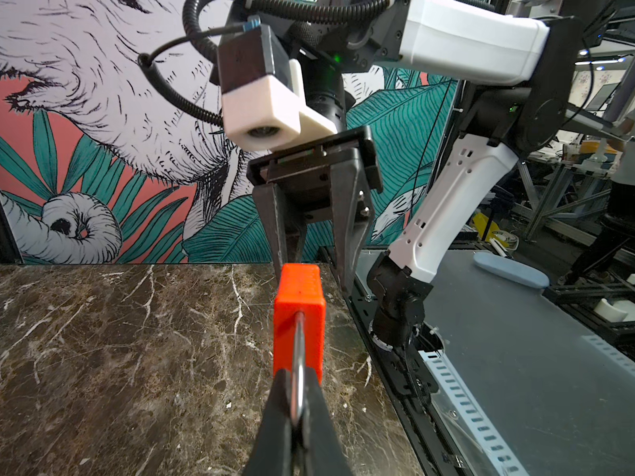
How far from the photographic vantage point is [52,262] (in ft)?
1.923

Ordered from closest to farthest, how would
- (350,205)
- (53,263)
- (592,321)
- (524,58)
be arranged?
(350,205), (524,58), (53,263), (592,321)

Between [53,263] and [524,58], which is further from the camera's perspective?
[53,263]

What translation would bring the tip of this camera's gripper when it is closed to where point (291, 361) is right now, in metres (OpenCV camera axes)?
(-0.002, -0.001, 0.014)

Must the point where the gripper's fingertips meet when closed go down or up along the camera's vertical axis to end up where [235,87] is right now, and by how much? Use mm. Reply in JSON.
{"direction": "up", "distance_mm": 116}

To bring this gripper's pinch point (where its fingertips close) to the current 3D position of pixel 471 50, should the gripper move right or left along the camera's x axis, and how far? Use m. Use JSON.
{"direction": "right", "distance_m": 0.159}

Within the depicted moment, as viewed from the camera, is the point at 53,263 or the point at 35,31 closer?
the point at 35,31

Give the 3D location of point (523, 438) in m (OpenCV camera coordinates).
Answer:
(0.272, 0.250, 0.390)

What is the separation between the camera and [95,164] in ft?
1.697

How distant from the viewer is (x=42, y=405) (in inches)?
12.20

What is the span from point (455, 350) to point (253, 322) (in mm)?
364

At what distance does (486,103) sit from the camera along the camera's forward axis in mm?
350

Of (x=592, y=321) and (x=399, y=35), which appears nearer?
(x=399, y=35)

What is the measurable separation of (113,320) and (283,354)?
1.555 ft

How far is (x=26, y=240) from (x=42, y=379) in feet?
1.300

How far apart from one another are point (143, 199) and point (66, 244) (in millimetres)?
212

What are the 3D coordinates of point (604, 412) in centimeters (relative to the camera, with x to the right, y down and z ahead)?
(42.7, 24.4, 44.9)

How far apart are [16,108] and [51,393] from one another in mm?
484

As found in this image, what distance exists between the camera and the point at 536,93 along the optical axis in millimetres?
308

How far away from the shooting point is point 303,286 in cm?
11.8

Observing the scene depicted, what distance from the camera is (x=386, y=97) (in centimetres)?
61.7

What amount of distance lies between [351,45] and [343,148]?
0.090 metres

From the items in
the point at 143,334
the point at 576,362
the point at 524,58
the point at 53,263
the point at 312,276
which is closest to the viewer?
the point at 312,276

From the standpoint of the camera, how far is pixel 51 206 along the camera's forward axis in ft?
1.741

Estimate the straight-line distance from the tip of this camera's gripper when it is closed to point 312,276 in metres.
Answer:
0.046

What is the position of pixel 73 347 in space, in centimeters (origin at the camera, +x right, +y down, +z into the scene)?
(-37.1, 15.6, 37.9)

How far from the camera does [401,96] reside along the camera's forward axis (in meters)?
0.625
